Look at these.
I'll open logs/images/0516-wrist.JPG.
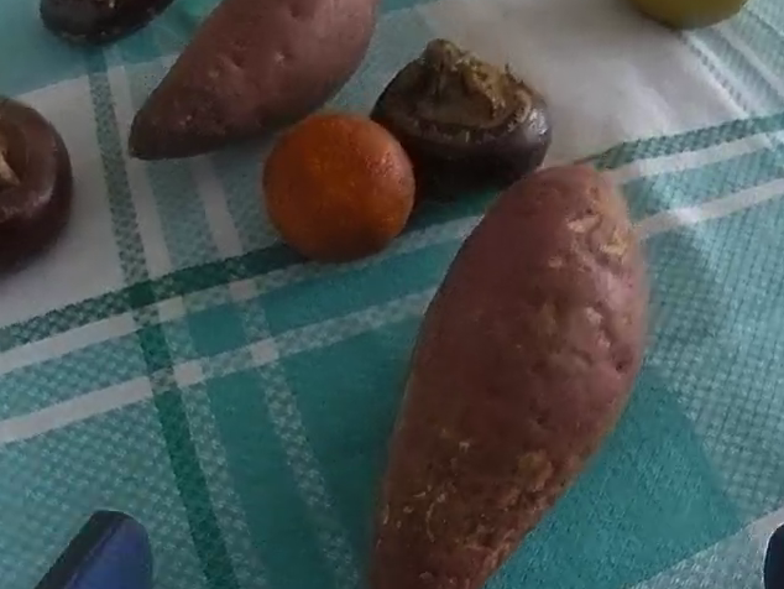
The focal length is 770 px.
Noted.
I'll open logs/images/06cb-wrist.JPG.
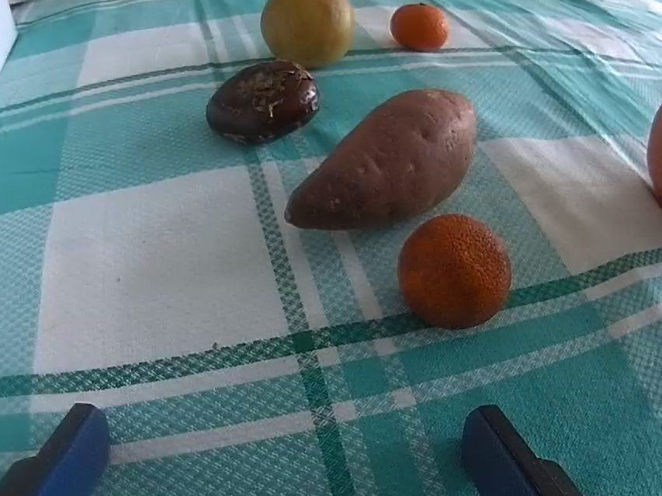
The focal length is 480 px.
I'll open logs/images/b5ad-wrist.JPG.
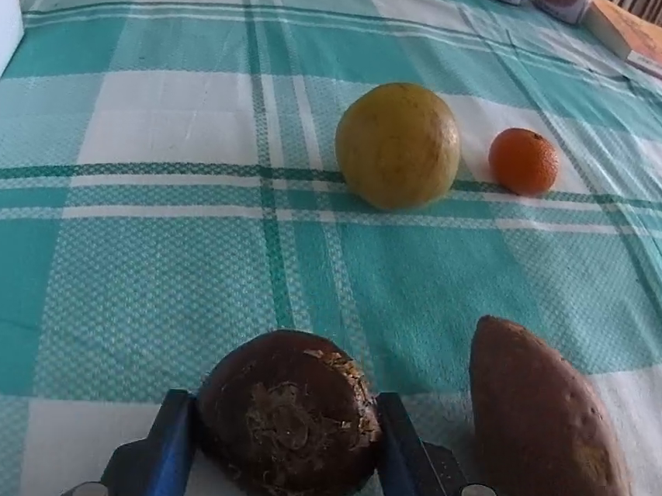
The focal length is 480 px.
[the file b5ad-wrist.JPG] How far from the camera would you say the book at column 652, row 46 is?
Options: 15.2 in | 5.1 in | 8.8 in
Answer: 15.2 in
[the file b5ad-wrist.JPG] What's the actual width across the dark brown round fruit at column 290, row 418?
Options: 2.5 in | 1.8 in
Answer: 1.8 in
